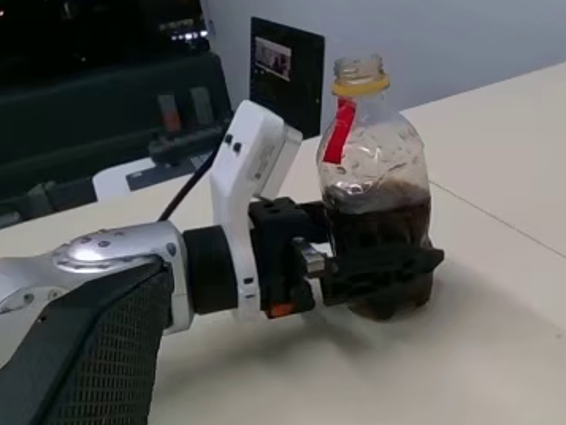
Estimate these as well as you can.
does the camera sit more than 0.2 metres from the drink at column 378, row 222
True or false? true
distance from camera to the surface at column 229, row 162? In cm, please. 33.8 centimetres or so.
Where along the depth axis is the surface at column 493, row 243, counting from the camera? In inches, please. Approximately 17.2 inches.
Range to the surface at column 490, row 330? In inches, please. Its depth is about 14.0 inches.
